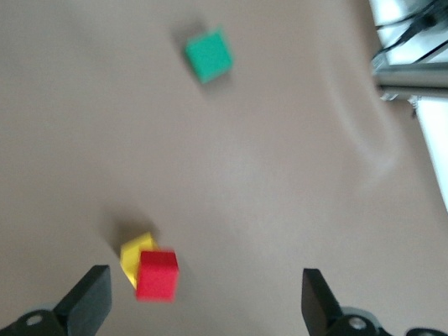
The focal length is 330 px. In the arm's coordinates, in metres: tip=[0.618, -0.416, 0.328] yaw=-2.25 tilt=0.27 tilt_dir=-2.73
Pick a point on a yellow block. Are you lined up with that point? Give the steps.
Yellow block: at (133, 254)
Going straight down, the gripper lands at: (166, 161)
Error right in the image ~ -0.056 m
Error up in the image ~ -0.126 m
Image right, in the arm's axes = (cos(yaw), sin(yaw)) = (cos(-2.25), sin(-2.25)) = (-0.628, -0.778)
Image up, in the arm's axes = (-sin(yaw), cos(yaw)) = (0.778, -0.628)
Move = error right * image right + error up * image up = -0.056 * (-0.628, -0.778) + (-0.126) * (0.778, -0.628) = (-0.063, 0.123) m
Target = tip + move = (0.618, -0.416) + (-0.063, 0.123) = (0.555, -0.293) m
Distance to move = sqrt((-0.063)**2 + 0.123**2) = 0.138 m
Lined up (within 0.02 m)? 0.138 >= 0.02, so no
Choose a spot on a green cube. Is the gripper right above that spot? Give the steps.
Green cube: at (209, 55)
Going straight down, the gripper lands at: (166, 161)
Error right in the image ~ 0.061 m
Error up in the image ~ 0.146 m
Image right, in the arm's axes = (cos(yaw), sin(yaw)) = (cos(-2.25), sin(-2.25)) = (-0.628, -0.778)
Image up, in the arm's axes = (-sin(yaw), cos(yaw)) = (0.778, -0.628)
Move = error right * image right + error up * image up = 0.061 * (-0.628, -0.778) + 0.146 * (0.778, -0.628) = (0.075, -0.139) m
Target = tip + move = (0.618, -0.416) + (0.075, -0.139) = (0.693, -0.555) m
Distance to move = sqrt(0.075**2 + (-0.139)**2) = 0.158 m
Lined up (within 0.02 m)? 0.158 >= 0.02, so no
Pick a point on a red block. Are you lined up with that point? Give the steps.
Red block: at (158, 275)
Going straight down, the gripper lands at: (166, 161)
Error right in the image ~ -0.023 m
Error up in the image ~ -0.133 m
Image right, in the arm's axes = (cos(yaw), sin(yaw)) = (cos(-2.25), sin(-2.25)) = (-0.628, -0.778)
Image up, in the arm's axes = (-sin(yaw), cos(yaw)) = (0.778, -0.628)
Move = error right * image right + error up * image up = -0.023 * (-0.628, -0.778) + (-0.133) * (0.778, -0.628) = (-0.089, 0.101) m
Target = tip + move = (0.618, -0.416) + (-0.089, 0.101) = (0.529, -0.315) m
Distance to move = sqrt((-0.089)**2 + 0.101**2) = 0.135 m
Lined up (within 0.02 m)? 0.135 >= 0.02, so no
